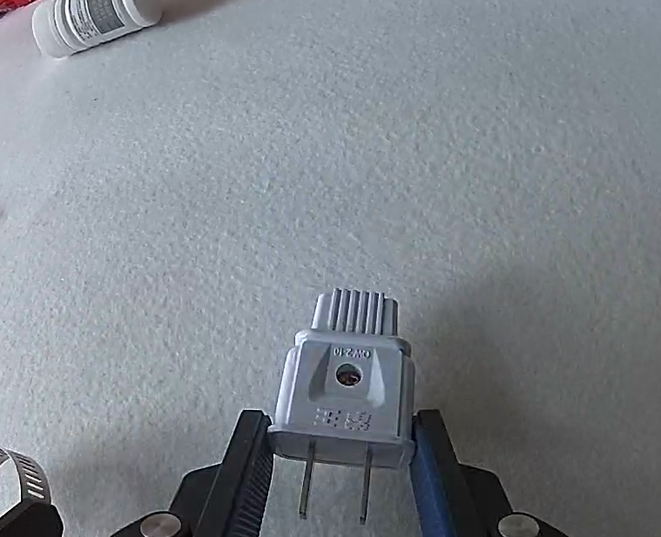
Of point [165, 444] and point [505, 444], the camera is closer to point [505, 444].
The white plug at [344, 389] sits 0.116 metres from the camera.
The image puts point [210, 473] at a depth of 0.096 metres.
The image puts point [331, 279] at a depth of 0.165 metres.
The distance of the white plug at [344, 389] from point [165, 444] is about 0.068 metres.
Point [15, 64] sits 0.302 metres from the camera.
